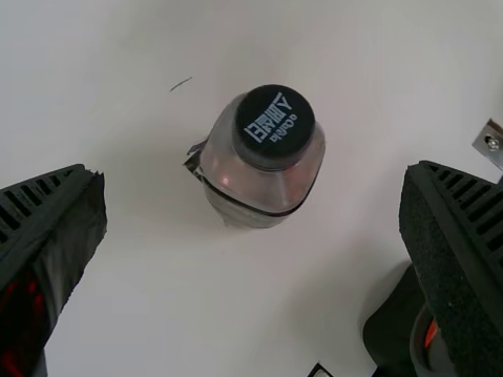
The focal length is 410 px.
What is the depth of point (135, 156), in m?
0.343
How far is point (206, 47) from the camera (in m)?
0.384
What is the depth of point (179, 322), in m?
0.308
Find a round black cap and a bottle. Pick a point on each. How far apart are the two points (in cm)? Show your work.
Round black cap: at (274, 121), depth ≈ 18.9 cm
Bottle: at (263, 152), depth ≈ 18.4 cm
Offset in the image plane ≈ 1.5 cm
Depth offset = 18.9 − 18.4 = 0.5 cm
Distance = √(offset in the image plane² + depth offset²) = √(1.5² + 0.5²) = 1.6 cm
